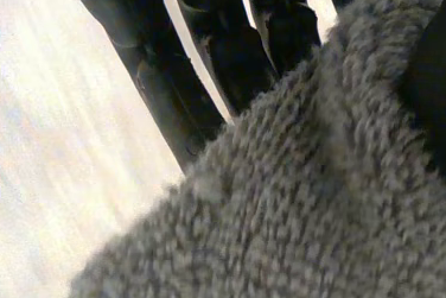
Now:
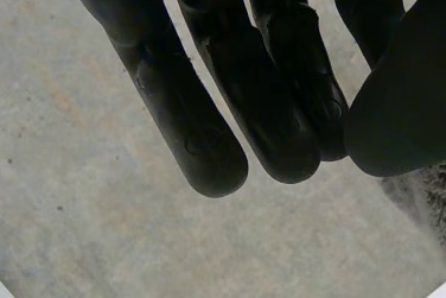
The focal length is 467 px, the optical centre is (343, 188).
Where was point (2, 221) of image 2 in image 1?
out of view
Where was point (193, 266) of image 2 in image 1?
out of view
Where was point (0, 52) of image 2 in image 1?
out of view
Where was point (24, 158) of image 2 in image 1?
out of view
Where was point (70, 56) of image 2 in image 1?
out of view
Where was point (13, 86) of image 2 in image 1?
out of view
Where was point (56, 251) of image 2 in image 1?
out of view
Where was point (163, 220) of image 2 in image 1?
out of view
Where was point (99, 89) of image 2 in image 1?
out of view
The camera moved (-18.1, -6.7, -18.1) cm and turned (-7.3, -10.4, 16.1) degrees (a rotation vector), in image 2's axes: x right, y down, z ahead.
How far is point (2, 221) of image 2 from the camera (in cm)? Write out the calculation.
Match in image 1: out of view, so can't triangulate
Estimated depth ≈ 66.5 cm
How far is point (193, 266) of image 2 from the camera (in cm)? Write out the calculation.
Match in image 1: out of view, so can't triangulate
Estimated depth ≈ 72.6 cm
